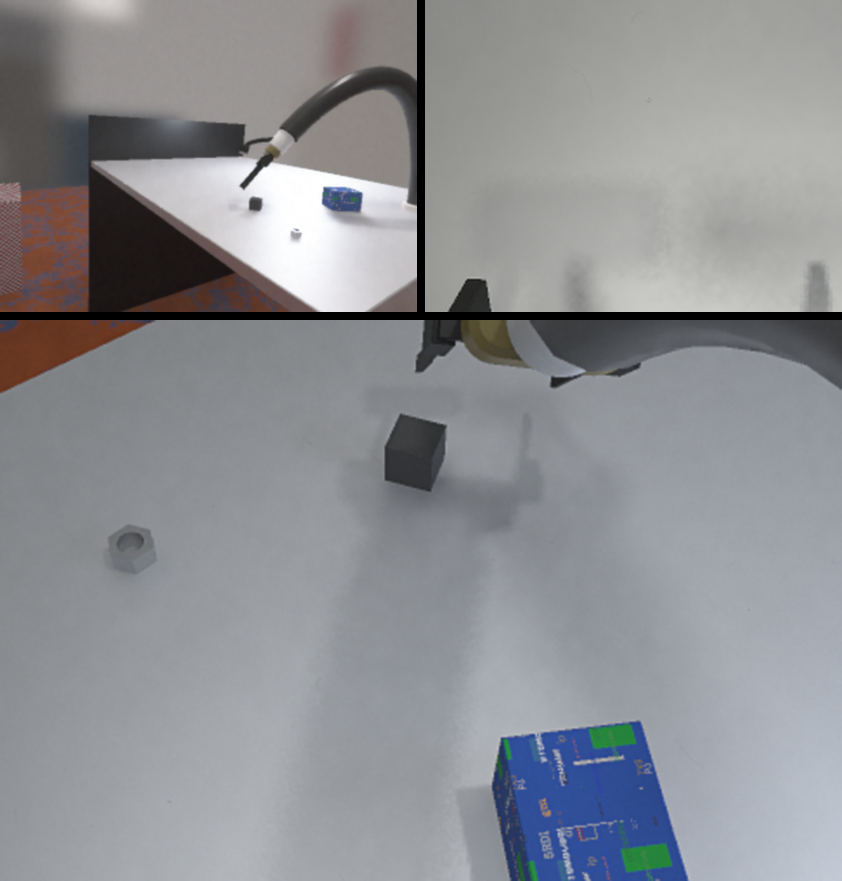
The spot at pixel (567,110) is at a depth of 169 mm.
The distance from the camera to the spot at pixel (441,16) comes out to 192 mm.
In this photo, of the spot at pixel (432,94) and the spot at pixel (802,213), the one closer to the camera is the spot at pixel (802,213).
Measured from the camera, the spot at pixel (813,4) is 162 mm away.
